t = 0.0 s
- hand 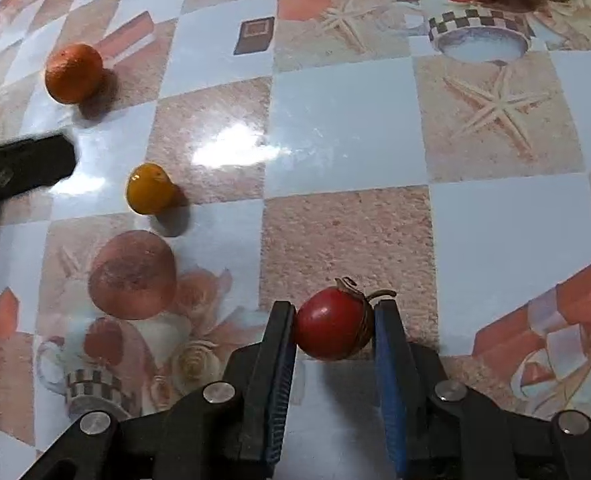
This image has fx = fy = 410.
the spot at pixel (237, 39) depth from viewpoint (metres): 0.197
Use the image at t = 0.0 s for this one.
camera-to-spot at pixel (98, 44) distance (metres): 0.238
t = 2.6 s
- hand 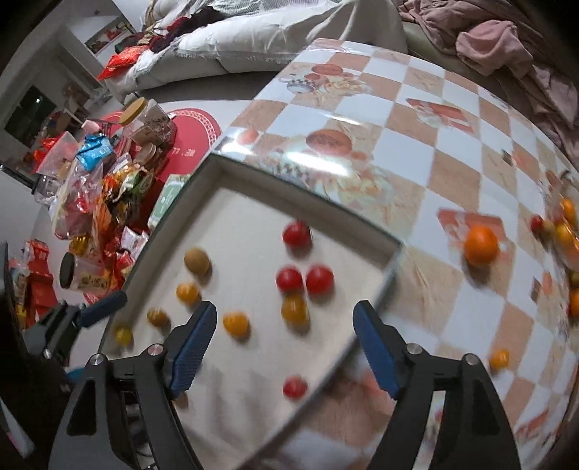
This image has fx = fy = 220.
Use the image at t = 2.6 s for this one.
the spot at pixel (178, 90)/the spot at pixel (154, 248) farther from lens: spot at pixel (178, 90)
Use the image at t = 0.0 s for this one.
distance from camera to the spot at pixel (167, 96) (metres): 0.199
